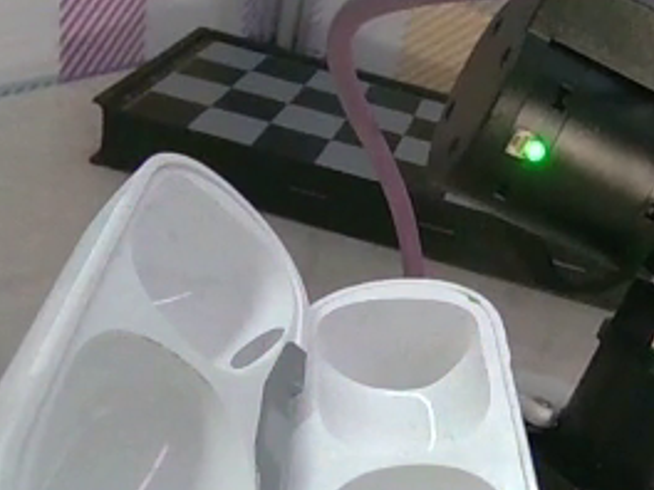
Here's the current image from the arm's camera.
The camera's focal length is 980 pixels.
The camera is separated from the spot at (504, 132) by 23 cm.
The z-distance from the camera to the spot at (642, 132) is 23 cm.
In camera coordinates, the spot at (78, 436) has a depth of 6 cm.
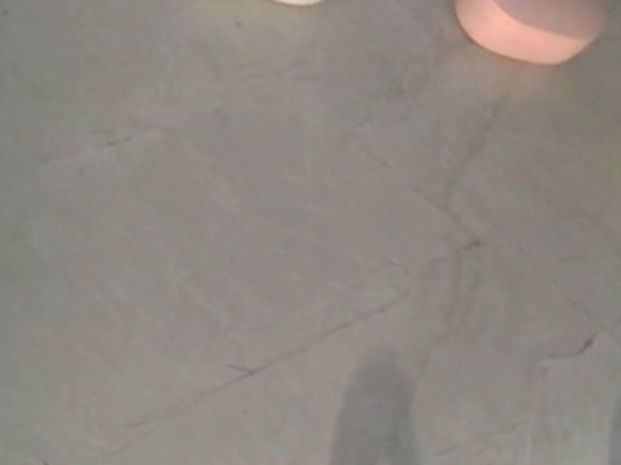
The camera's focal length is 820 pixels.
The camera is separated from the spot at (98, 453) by 22 cm.
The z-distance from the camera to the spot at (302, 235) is 26 cm.
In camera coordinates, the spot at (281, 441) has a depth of 23 cm.
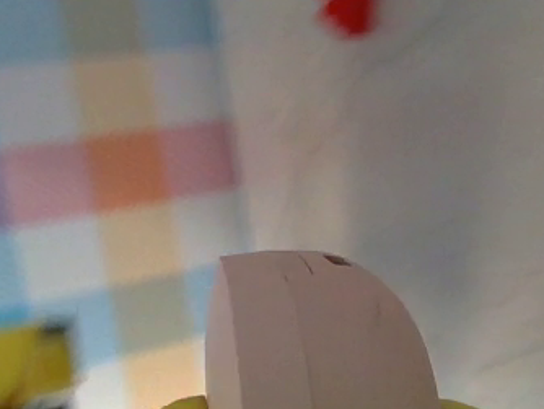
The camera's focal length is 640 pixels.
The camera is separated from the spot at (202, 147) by 78 cm.
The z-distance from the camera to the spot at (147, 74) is 76 cm.
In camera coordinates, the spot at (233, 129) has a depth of 73 cm.
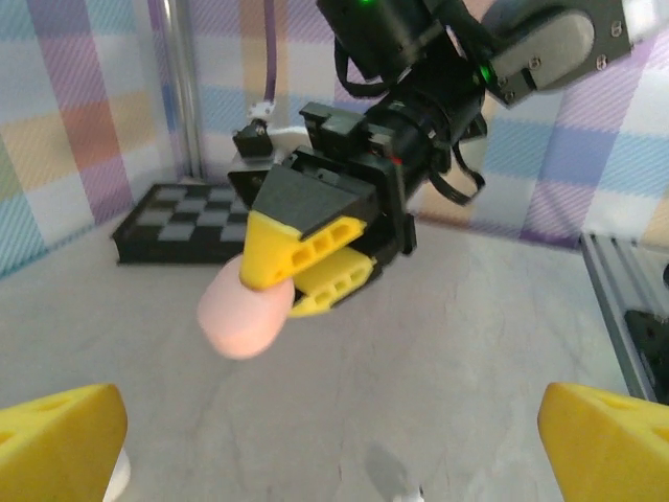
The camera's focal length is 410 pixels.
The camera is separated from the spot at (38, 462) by 7 cm.
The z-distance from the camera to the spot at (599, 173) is 62 cm.
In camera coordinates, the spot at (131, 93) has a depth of 68 cm.
